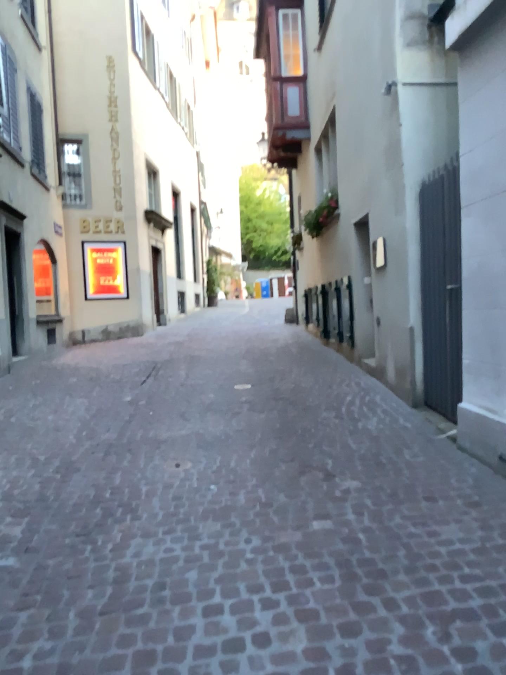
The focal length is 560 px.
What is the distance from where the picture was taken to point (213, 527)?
118 inches

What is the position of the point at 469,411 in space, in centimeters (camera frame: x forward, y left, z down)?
(382, -149, 56)

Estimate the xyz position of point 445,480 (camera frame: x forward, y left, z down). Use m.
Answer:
(3.40, -1.18, 0.91)

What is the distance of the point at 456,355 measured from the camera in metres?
4.23

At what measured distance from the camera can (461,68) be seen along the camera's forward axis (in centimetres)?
379

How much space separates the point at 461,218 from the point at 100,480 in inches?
121

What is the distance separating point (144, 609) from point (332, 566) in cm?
82

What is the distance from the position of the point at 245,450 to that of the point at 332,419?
3.59 feet

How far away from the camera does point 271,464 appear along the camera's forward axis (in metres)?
3.89

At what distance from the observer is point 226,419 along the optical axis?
4996 mm

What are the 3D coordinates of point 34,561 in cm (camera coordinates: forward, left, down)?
(276, 108, 115)

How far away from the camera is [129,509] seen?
335cm

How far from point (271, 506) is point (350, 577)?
863 mm

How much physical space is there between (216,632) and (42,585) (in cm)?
92

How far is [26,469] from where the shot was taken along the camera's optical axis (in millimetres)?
3979

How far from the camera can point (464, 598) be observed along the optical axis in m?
2.19

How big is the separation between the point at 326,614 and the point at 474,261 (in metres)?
2.51

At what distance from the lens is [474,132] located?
362 cm

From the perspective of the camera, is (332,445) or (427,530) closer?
(427,530)
